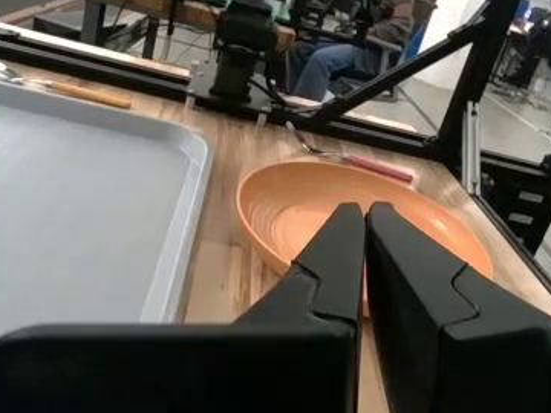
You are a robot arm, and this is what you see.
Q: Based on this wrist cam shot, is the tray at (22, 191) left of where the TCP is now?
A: Yes.
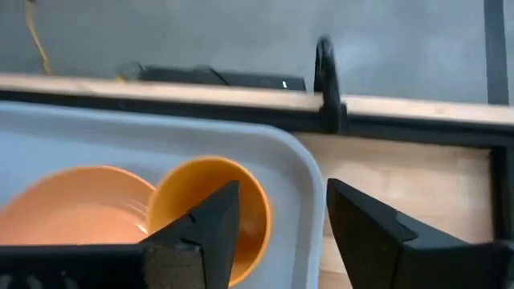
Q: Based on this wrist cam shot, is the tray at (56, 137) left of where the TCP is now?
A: Yes.
